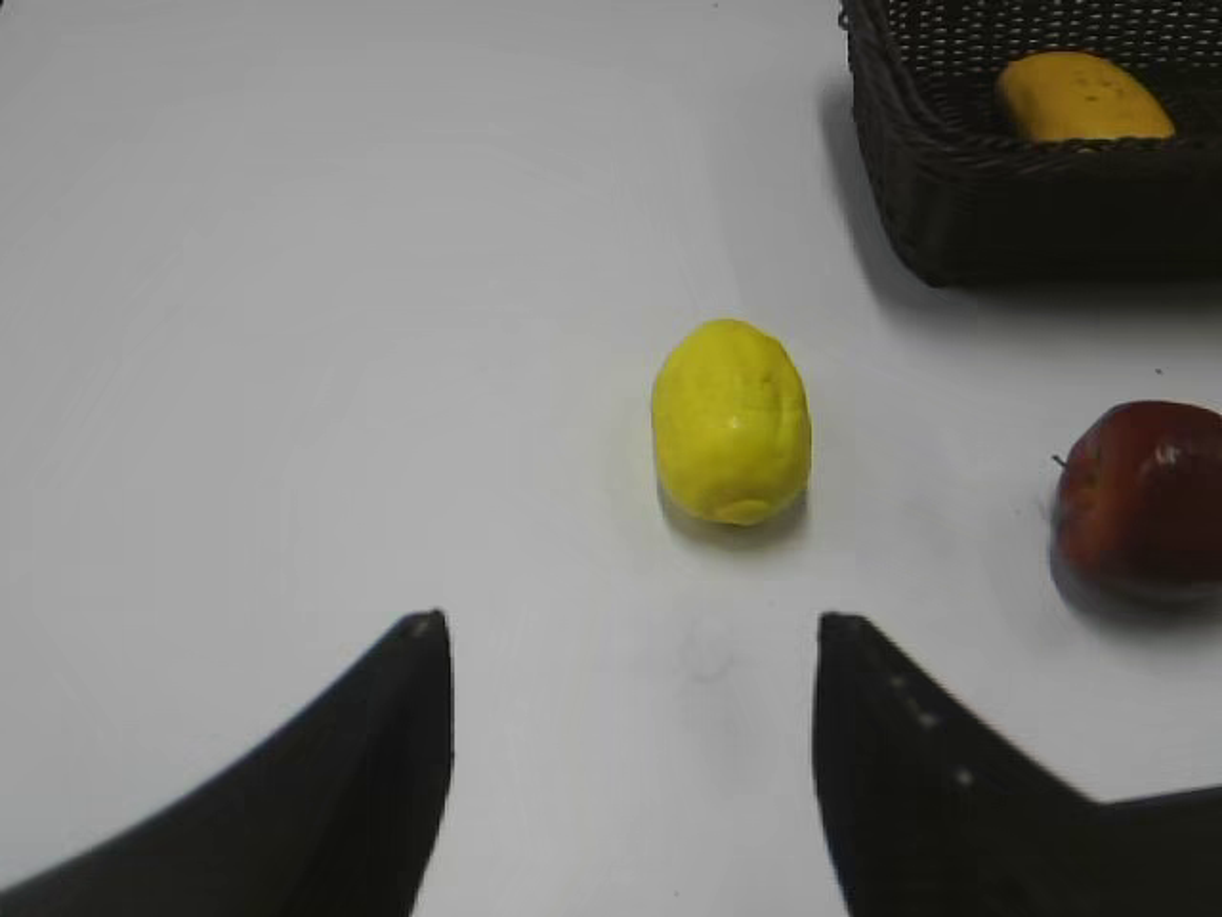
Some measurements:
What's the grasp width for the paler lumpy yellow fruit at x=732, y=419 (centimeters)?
5.0cm
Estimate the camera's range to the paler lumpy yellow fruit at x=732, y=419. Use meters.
0.291m
